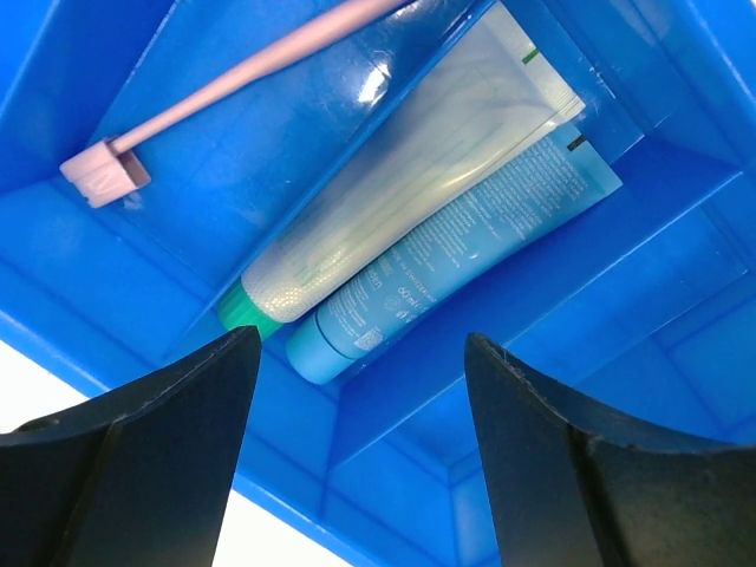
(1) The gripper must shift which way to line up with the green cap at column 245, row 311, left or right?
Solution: left
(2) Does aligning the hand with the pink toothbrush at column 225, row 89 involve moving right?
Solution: No.
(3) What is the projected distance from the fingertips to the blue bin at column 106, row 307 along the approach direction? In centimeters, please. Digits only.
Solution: 1.9
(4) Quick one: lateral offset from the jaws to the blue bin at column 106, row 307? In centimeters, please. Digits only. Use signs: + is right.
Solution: -9.4
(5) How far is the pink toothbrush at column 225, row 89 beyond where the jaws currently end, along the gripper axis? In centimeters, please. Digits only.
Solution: 8.4
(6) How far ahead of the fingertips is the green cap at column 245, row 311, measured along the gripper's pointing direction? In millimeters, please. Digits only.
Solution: 32
